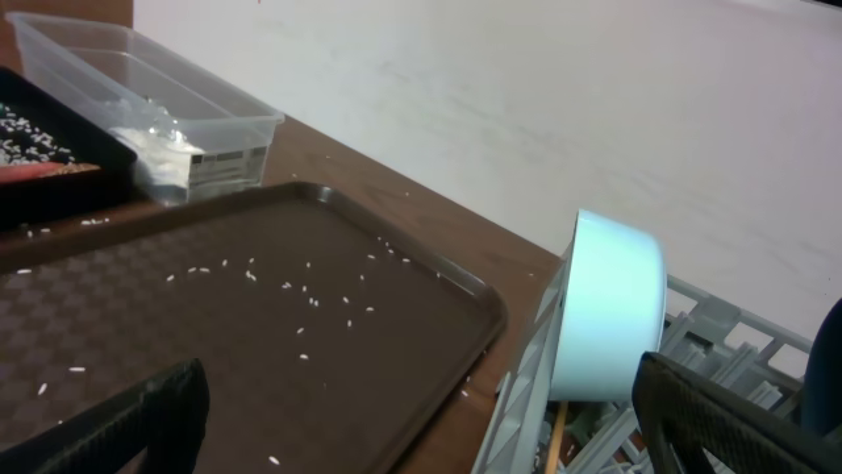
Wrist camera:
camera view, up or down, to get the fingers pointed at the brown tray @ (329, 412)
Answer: Down
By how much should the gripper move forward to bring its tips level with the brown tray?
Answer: 0.135m
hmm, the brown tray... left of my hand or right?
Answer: Left
